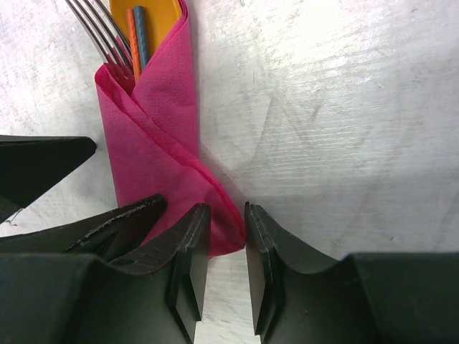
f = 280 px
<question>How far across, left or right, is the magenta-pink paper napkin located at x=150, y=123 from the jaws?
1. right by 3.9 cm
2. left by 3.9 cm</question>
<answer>2</answer>
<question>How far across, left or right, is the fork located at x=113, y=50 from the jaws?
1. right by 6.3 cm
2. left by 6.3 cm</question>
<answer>2</answer>
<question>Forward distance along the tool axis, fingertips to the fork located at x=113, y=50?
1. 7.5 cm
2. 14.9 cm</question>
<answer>1</answer>
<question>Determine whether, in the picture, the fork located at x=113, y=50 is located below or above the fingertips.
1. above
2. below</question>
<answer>1</answer>
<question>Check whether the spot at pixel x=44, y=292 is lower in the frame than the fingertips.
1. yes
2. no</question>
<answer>1</answer>
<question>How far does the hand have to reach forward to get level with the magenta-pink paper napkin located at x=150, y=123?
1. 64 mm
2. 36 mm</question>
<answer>2</answer>
